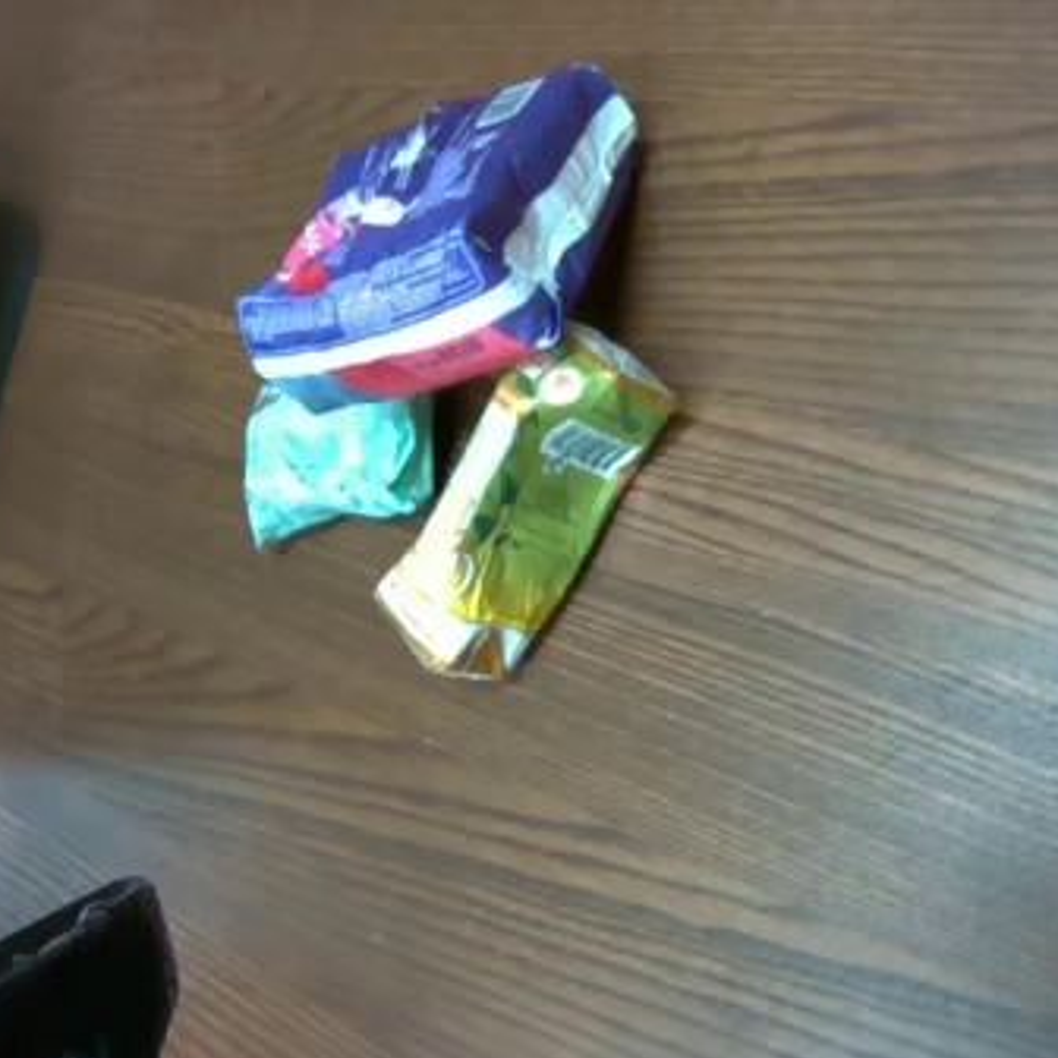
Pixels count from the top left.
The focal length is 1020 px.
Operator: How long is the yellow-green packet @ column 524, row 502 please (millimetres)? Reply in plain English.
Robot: Approximately 135 mm.
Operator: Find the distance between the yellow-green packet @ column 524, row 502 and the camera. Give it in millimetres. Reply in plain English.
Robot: Depth: 373 mm.
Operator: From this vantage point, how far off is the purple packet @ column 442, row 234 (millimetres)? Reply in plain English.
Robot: It's 326 mm away.
